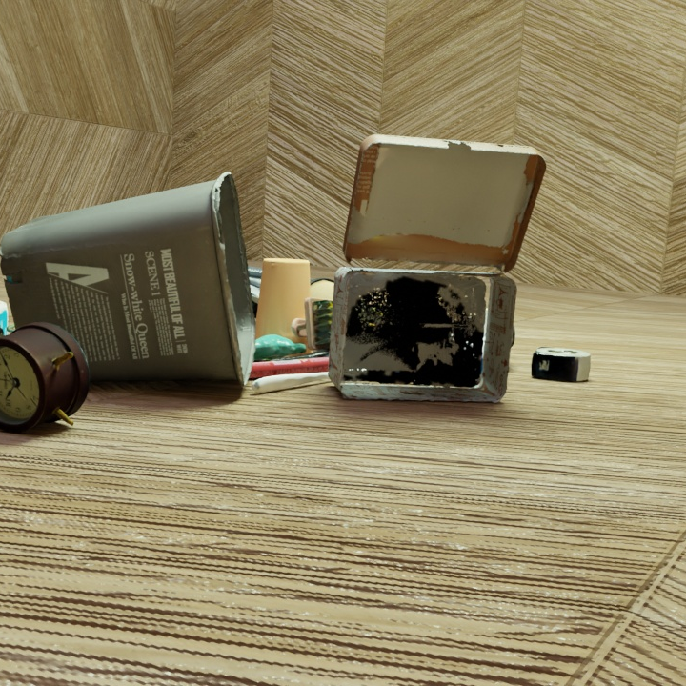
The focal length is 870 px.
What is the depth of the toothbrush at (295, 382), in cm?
92.4
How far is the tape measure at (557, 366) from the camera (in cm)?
104.8
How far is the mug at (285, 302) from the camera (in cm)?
111.1
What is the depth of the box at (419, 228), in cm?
86.9
